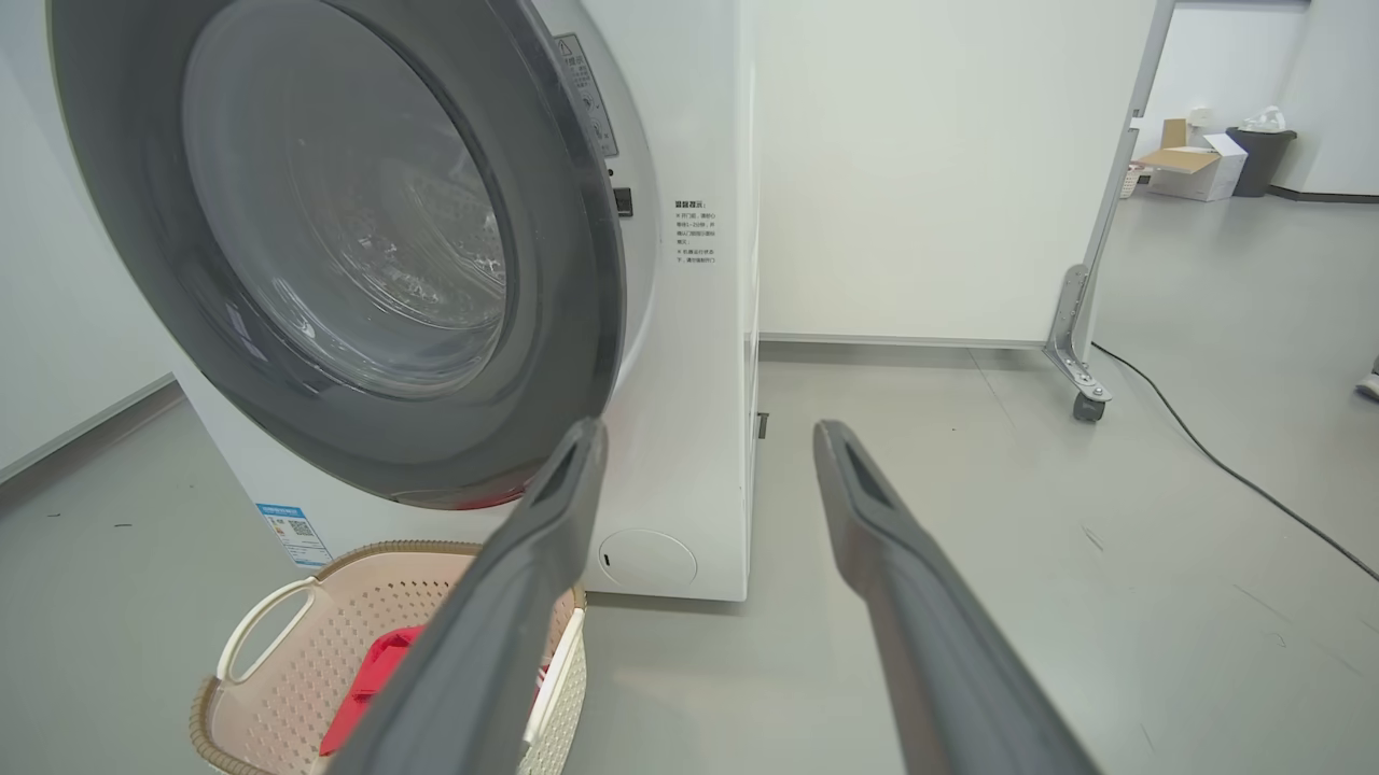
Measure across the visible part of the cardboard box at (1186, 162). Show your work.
Real size: about 36.8 cm
Endpoints: (1155, 151), (1237, 181)
Apparent size = sqrt((1237 - 1155)^2 + (181 - 151)^2) = 87 px
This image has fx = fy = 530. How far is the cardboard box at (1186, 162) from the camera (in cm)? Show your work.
Depth = focal length * real size / apparent size = 530 * 36.8 / 87 = 224.2 cm
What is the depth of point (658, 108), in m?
0.33
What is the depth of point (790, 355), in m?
1.13
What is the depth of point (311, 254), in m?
0.48
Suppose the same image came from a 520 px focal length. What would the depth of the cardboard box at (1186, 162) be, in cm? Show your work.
Depth = focal length * real size / apparent size = 520 * 36.8 / 87 = 220.0 cm
